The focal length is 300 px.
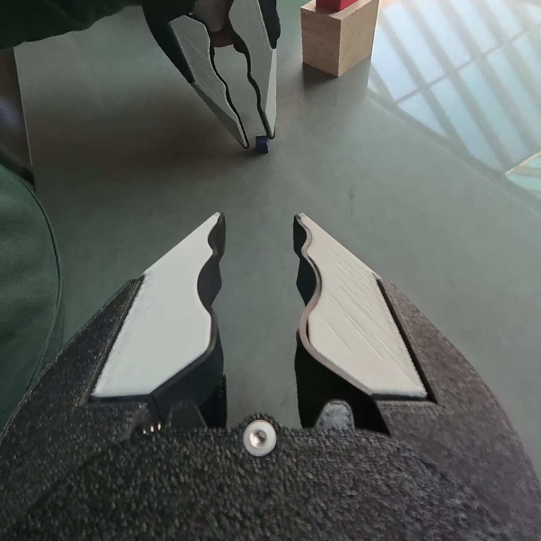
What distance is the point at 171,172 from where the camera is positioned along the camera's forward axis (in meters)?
0.257

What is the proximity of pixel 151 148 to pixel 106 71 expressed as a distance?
0.620 ft

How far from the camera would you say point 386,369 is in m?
0.070

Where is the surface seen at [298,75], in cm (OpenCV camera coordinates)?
(2.8, -20.5, 29.4)

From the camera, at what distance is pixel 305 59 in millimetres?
299

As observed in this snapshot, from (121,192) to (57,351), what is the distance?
0.137 m

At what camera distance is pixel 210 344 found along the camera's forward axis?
0.242 feet

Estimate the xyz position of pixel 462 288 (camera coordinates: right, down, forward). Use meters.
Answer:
(0.112, 0.009, 0.180)

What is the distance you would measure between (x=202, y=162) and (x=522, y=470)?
26.3cm

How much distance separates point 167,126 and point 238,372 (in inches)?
9.85

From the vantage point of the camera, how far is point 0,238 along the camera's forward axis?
173mm

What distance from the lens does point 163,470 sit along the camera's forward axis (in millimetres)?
50

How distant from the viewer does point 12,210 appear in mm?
191

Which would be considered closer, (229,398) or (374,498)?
(374,498)

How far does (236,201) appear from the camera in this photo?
9.17 inches

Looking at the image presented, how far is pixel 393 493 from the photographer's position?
0.049 m

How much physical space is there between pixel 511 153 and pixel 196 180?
0.243 m

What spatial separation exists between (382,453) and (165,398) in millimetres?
43

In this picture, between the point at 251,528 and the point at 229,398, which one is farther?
the point at 229,398

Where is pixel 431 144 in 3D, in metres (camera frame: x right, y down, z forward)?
(0.126, -0.100, 0.229)
